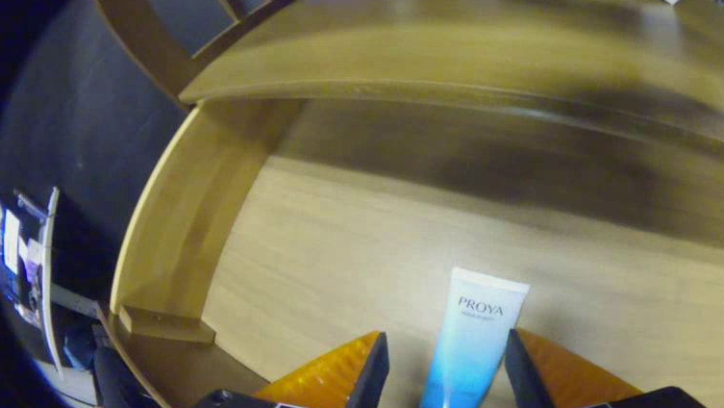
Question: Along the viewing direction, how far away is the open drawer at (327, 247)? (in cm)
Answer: About 23.1 centimeters.

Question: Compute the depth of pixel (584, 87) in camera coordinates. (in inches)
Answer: About 3.1 inches.

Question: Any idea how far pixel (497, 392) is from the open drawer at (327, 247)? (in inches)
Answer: About 6.6 inches.

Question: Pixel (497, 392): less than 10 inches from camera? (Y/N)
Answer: Y.

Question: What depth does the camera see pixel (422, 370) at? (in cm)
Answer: About 17.1 centimeters.

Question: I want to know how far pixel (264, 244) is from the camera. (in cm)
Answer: About 25.6 centimeters.

